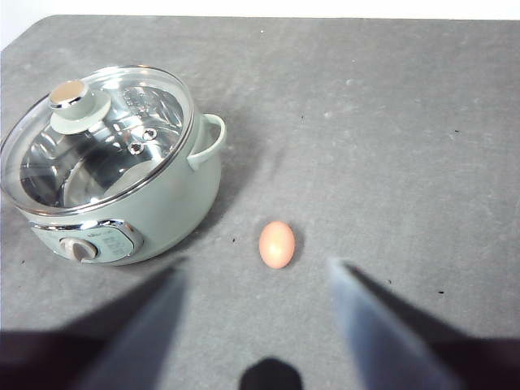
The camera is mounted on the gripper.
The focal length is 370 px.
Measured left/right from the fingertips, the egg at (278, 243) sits 1.3 centimetres right.
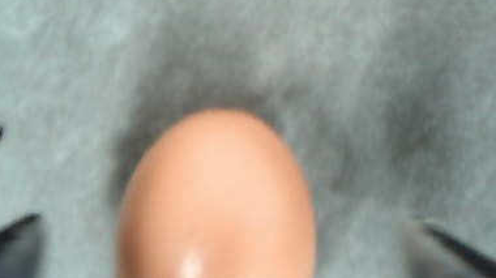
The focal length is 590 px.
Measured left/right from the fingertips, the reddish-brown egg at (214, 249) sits 0.5 centimetres left.
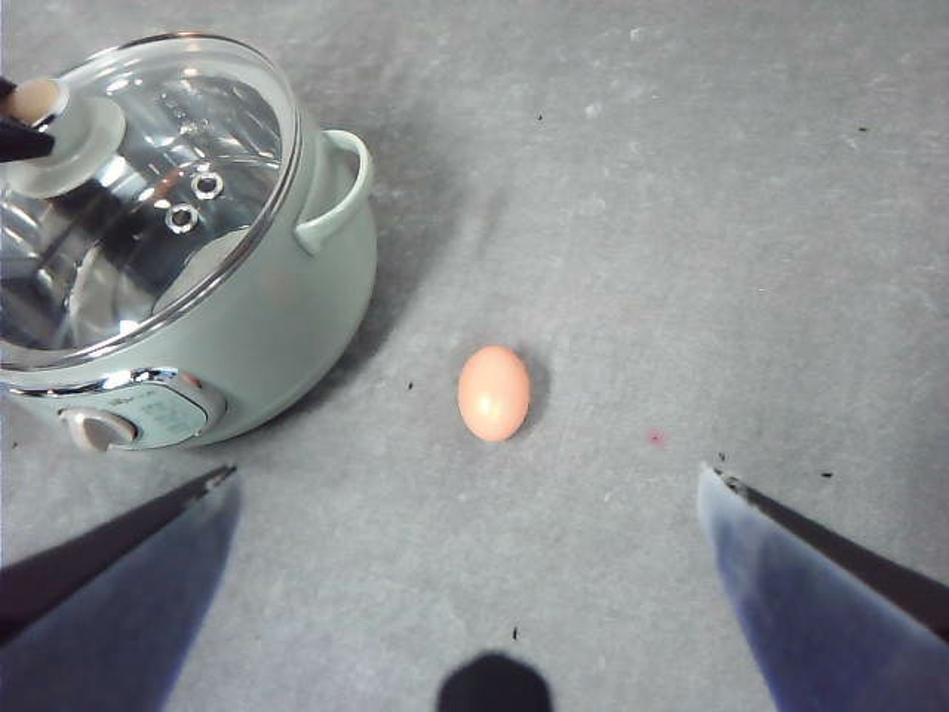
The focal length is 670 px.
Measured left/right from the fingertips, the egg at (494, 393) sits 0.4 centimetres right.
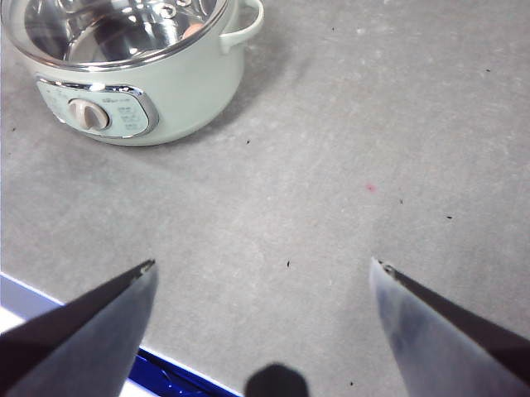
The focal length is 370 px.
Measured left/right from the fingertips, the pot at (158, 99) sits 11.3 centimetres left.
